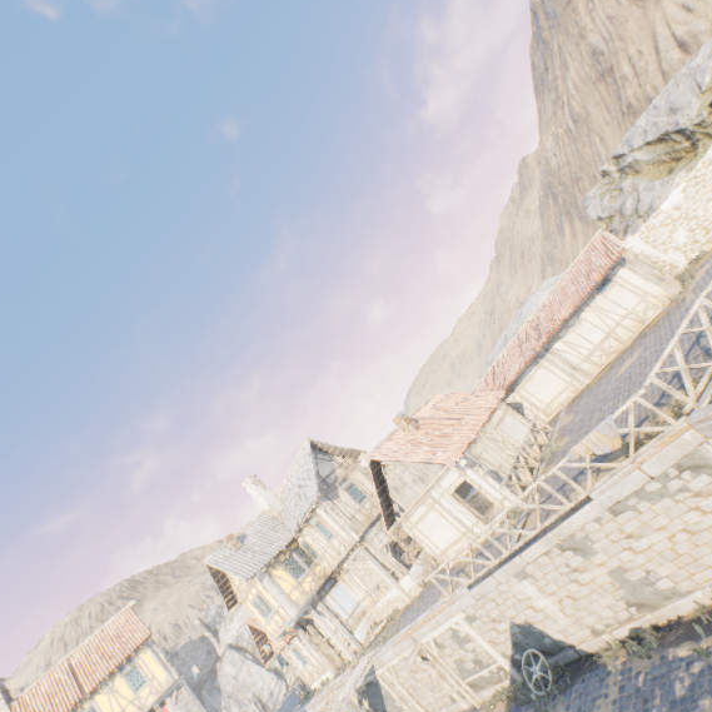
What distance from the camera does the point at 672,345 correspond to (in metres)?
10.0

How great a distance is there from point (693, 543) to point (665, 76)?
152 ft

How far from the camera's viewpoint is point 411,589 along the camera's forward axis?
68.0ft

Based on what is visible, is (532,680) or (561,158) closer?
(532,680)

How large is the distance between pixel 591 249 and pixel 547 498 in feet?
47.7

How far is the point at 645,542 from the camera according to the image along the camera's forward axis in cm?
1041

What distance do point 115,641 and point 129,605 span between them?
244cm

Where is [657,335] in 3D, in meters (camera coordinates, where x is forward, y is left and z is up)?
(16.95, -12.30, 0.78)

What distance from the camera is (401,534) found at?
22746 millimetres

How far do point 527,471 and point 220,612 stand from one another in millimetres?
62002

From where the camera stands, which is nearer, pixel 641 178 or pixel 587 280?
pixel 587 280

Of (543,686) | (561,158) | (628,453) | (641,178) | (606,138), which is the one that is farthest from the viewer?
(561,158)

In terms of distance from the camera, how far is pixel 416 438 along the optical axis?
18956 millimetres

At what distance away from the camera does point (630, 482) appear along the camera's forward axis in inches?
397

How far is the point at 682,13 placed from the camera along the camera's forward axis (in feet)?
123

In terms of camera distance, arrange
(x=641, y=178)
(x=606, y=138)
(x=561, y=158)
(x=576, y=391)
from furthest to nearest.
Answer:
(x=561, y=158) > (x=606, y=138) > (x=641, y=178) > (x=576, y=391)

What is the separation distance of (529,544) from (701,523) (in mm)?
4269

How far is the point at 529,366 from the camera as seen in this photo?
23297 millimetres

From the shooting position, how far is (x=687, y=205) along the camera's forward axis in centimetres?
2017

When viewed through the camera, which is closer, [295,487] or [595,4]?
[295,487]

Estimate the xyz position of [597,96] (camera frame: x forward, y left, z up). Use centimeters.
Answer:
(5215, -3006, 3231)

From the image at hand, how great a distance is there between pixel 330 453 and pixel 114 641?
18228 mm

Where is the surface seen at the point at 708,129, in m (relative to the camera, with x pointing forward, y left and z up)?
(20.69, -17.29, 11.10)
